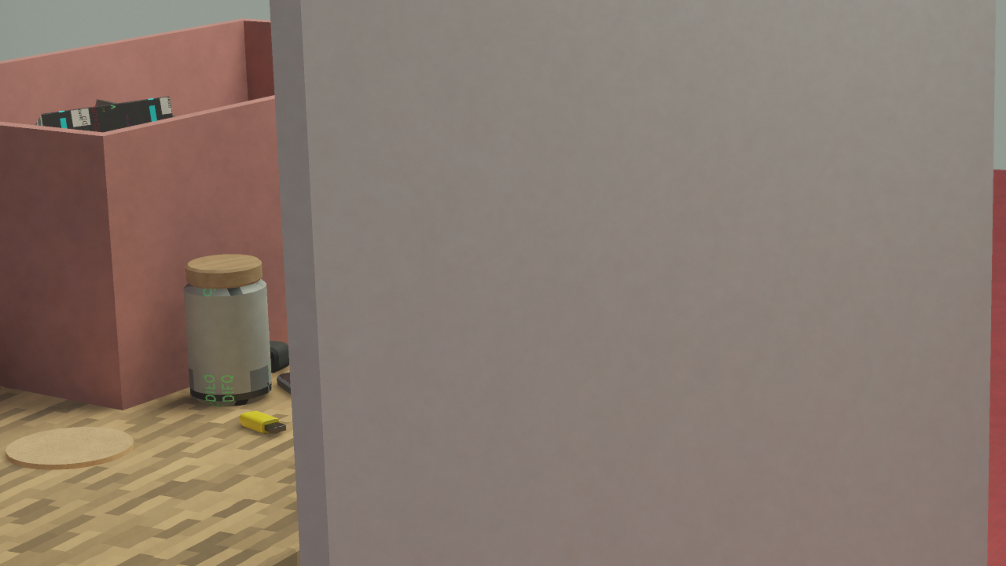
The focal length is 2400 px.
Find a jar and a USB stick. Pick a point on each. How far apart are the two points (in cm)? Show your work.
Jar: at (227, 330), depth ≈ 187.7 cm
USB stick: at (262, 422), depth ≈ 181.7 cm
Offset in the image plane ≈ 7.6 cm
Depth offset = 187.7 − 181.7 = 6.0 cm
Distance = √(offset in the image plane² + depth offset²) = √(7.6² + 6.0²) = 9.7 cm
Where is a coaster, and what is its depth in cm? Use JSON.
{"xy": [69, 448], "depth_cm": 178.7}
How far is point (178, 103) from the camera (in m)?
2.46
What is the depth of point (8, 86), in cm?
227.4
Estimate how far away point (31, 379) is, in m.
1.95
